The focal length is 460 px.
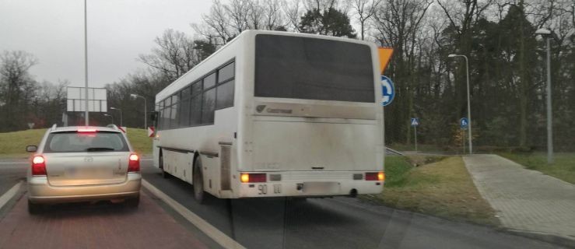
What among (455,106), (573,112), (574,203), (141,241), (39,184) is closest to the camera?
(141,241)

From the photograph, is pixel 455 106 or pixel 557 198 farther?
pixel 455 106

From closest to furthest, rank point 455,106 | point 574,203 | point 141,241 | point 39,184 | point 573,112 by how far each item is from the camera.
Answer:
point 141,241 < point 39,184 < point 574,203 < point 573,112 < point 455,106

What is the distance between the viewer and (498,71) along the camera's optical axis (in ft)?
136

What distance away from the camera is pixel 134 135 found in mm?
46969

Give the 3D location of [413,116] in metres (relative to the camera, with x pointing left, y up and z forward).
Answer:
(-12.61, 0.82, 45.94)

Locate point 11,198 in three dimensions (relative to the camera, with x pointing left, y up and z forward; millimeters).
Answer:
(5984, -1593, 9945)

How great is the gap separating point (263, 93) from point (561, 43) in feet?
116

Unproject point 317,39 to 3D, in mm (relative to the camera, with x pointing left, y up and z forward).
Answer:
(-489, 1410, 7598)

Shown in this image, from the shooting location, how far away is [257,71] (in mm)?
7086

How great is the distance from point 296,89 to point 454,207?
399 cm

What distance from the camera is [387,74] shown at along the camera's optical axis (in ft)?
155

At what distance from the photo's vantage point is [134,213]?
26.4 ft

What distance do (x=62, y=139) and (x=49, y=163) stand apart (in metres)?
0.60

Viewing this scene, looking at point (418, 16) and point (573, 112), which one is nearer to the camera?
point (573, 112)

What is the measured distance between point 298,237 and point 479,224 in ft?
10.4

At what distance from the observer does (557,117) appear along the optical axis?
1404 inches

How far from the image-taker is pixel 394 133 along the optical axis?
48312 mm

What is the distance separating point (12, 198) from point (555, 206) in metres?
11.1

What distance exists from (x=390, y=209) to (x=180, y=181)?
6920 mm

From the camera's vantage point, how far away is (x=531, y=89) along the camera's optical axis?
37188 millimetres

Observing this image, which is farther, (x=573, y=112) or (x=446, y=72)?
(x=446, y=72)

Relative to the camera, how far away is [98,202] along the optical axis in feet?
29.5
